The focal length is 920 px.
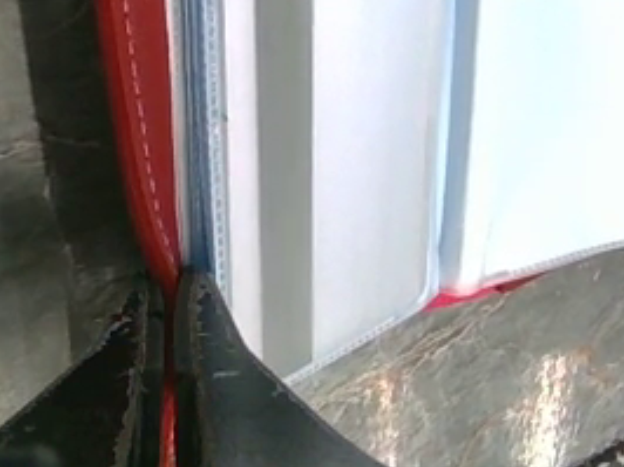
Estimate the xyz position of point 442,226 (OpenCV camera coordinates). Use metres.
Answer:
(0.026, -0.002, 0.195)

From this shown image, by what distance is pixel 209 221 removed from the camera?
0.14 metres

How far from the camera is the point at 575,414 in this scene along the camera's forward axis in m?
0.28

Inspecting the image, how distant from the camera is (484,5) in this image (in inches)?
6.94

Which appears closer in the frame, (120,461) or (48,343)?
(120,461)

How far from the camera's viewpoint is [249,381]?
10.0 cm

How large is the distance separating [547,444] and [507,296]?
0.193 ft

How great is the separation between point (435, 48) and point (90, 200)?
7.1 centimetres

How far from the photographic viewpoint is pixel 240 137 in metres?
0.14

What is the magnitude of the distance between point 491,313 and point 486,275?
30 millimetres

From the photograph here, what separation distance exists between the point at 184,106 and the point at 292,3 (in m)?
0.02

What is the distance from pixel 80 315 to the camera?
0.15m

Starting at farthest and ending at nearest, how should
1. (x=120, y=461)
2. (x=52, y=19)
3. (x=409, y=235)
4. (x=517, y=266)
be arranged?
(x=517, y=266)
(x=409, y=235)
(x=52, y=19)
(x=120, y=461)

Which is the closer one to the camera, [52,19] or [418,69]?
[52,19]

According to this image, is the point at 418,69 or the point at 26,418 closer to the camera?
the point at 26,418

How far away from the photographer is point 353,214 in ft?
0.56

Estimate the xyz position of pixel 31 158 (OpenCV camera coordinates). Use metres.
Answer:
(-0.043, -0.012, 0.138)

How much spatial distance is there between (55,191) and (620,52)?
0.411ft

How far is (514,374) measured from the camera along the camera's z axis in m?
0.25

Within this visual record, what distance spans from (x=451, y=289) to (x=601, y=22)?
63mm

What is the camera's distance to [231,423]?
3.47 inches

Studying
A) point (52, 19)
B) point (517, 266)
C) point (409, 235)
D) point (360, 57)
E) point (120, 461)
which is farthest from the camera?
point (517, 266)

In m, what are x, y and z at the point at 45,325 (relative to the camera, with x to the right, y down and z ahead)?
(-0.044, 0.015, 0.149)
